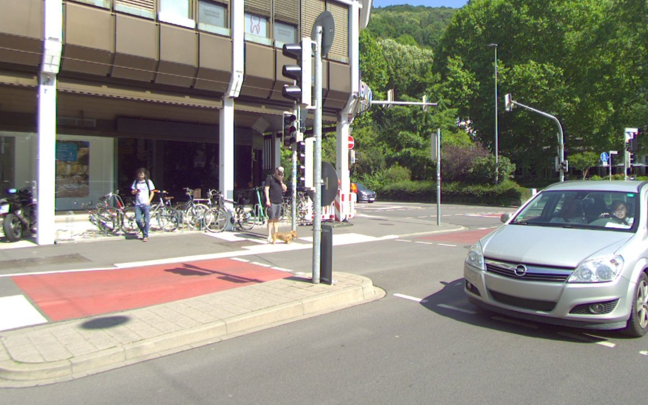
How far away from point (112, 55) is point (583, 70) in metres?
78.0

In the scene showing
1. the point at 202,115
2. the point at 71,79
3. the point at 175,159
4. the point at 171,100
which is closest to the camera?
the point at 71,79

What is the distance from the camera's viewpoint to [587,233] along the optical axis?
504 cm

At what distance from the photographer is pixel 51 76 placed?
10.4 meters

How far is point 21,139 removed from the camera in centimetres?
1367

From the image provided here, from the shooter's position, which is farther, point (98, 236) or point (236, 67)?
point (236, 67)

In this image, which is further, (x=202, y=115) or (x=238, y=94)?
(x=202, y=115)

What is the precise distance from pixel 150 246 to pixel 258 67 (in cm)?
590

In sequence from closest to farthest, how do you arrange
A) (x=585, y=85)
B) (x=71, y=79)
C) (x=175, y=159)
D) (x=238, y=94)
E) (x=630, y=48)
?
(x=71, y=79) → (x=238, y=94) → (x=175, y=159) → (x=630, y=48) → (x=585, y=85)

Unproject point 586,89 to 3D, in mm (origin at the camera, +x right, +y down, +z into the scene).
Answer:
(32141, -13397, 58338)

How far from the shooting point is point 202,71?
12.4m

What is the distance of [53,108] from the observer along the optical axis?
42.0ft

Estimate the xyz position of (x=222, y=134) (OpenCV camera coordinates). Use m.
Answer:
(-2.91, -1.89, 13.48)

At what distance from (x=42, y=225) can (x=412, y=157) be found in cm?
4084

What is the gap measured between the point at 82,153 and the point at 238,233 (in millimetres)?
5584

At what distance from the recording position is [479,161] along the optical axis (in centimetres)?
3360

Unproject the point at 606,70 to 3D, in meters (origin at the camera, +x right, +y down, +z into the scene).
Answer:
(34.45, -15.58, 58.03)

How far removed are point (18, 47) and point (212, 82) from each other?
4584mm

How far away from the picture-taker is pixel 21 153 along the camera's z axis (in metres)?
13.7

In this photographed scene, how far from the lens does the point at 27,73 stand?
34.1 ft

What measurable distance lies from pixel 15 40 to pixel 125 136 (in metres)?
4.82

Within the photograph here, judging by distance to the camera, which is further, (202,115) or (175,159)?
(175,159)

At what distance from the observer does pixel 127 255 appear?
9.33 meters
